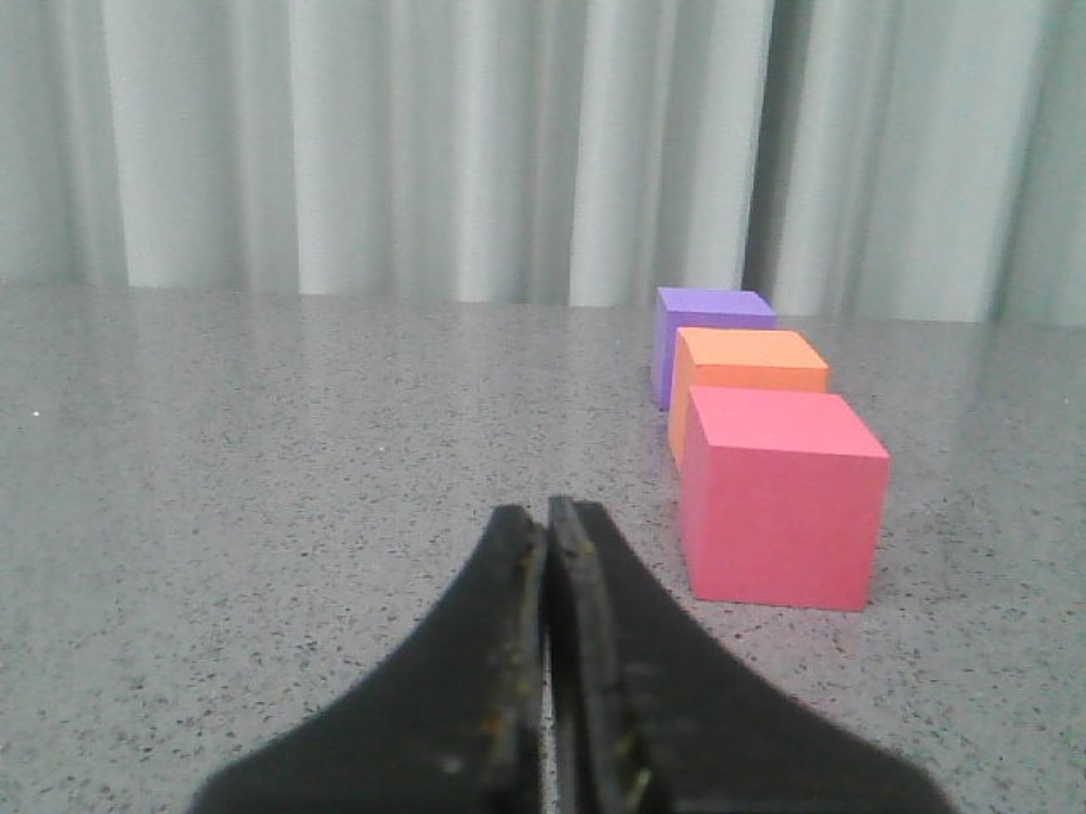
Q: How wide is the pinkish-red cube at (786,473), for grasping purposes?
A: 0.072 metres
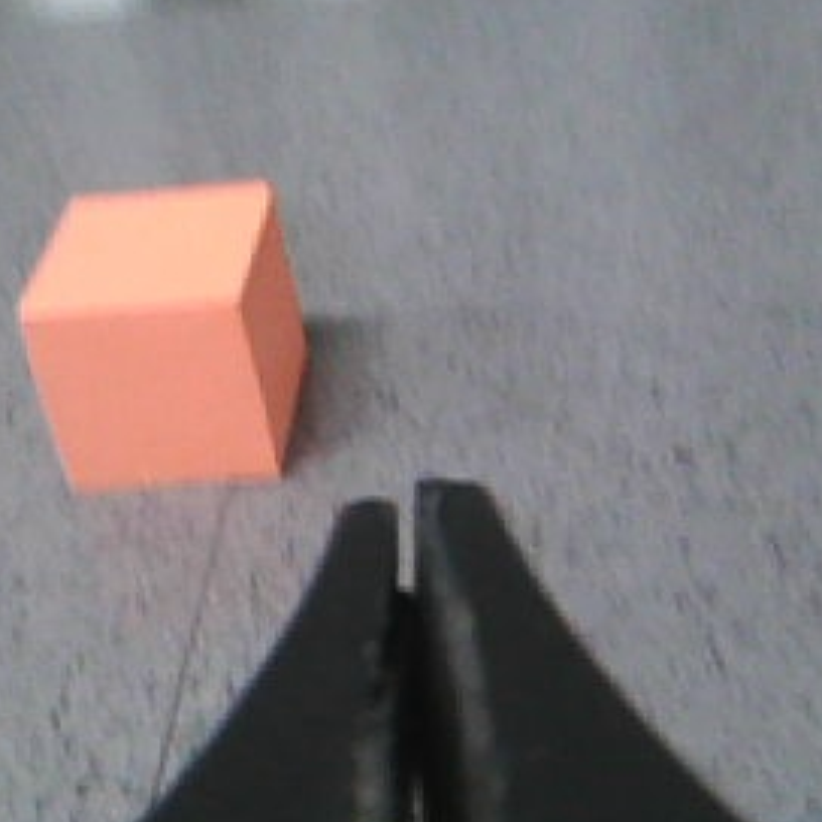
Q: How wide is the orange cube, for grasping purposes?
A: 0.079 metres
